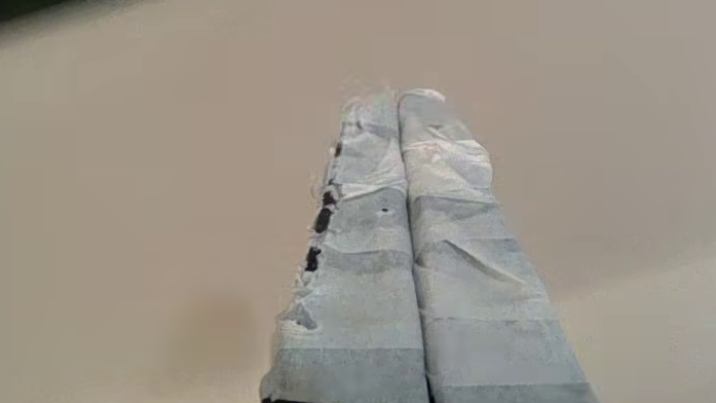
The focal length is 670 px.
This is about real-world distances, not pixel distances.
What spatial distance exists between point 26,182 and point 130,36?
72 mm

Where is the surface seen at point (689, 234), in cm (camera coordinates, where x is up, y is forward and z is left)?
(-1.1, 22.0, -10.8)

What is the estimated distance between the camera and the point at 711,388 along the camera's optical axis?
20.6cm

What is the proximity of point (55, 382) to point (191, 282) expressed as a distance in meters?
0.057

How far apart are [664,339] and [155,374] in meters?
0.164

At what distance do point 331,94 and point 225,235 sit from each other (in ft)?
0.215

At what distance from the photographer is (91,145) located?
25.6 centimetres

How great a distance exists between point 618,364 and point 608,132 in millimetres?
78

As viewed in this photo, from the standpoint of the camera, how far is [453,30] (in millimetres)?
252

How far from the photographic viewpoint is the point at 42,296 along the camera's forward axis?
9.45 inches

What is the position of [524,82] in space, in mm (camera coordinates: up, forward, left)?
(44, 242, -61)

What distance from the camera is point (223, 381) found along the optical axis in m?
0.223

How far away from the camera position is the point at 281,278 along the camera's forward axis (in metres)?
0.232

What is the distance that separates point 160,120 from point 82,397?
0.103 m

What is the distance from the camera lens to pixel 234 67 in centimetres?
25.9

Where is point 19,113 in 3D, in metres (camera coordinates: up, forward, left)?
(0.036, 0.265, 0.138)

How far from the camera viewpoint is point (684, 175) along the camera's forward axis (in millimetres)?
226

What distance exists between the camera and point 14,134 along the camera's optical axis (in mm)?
262
